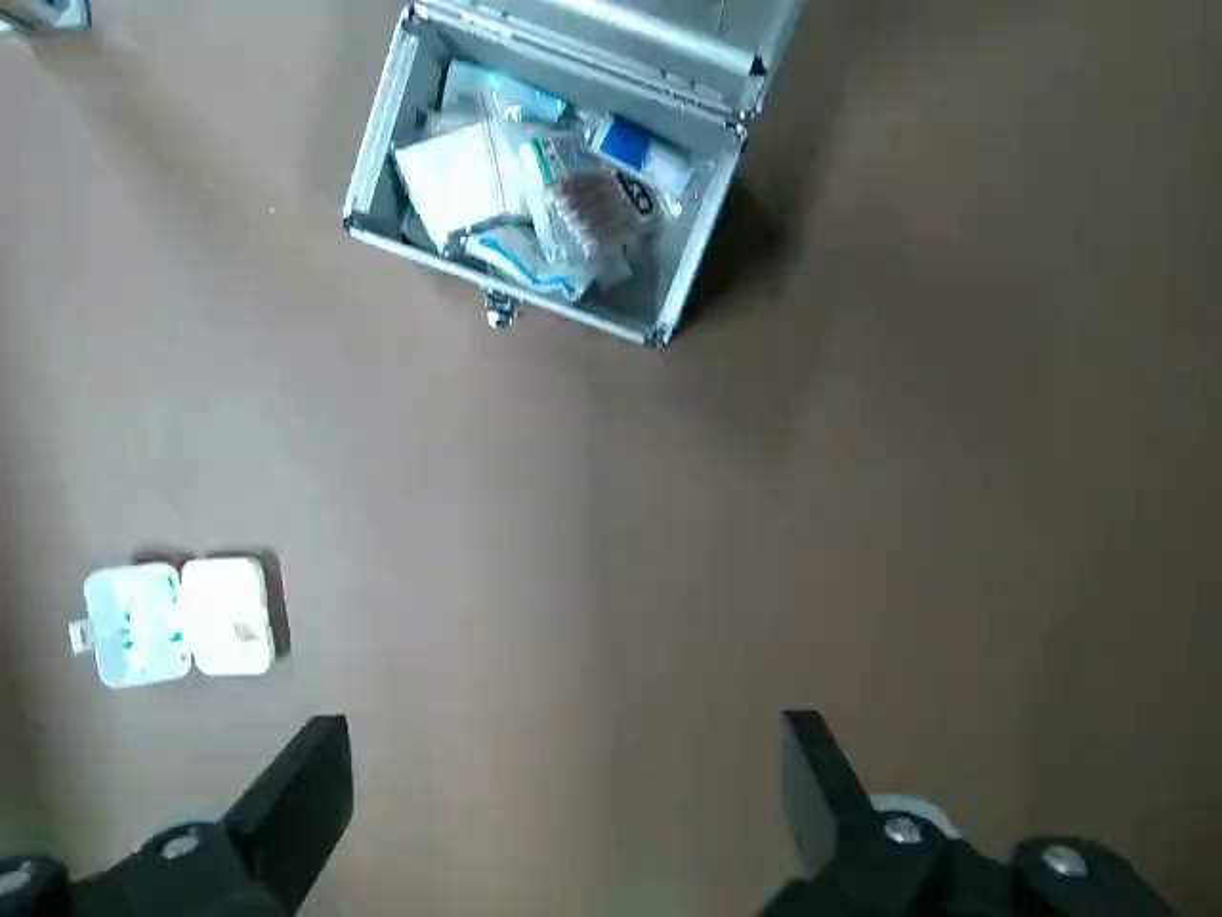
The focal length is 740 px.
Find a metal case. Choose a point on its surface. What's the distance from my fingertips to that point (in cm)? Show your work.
Where the fingertips would meet: pixel (572, 720), depth ≈ 15.6 cm
Metal case: pixel (684, 67), depth ≈ 48.2 cm
Forward = object depth − fingertip depth = 48.2 − 15.6 = 32.6 cm
Right of the fingertips ≈ 5.5 cm
Down from the fingertips ≈ -31.3 cm
Straight-line distance = √(forward² + right² + down²) = √(32.6² + 5.5² + (-31.3)²) = 45.5 cm
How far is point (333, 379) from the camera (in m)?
0.660
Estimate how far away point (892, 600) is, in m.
0.660
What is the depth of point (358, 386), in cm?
65.9
